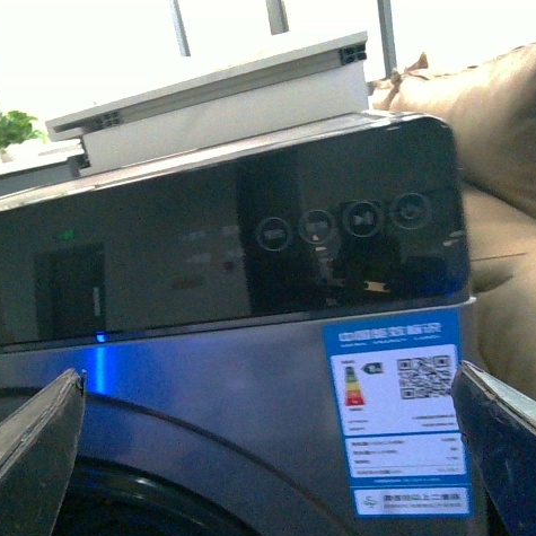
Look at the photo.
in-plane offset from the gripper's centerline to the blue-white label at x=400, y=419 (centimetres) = right: 9.3, then down: 12.5
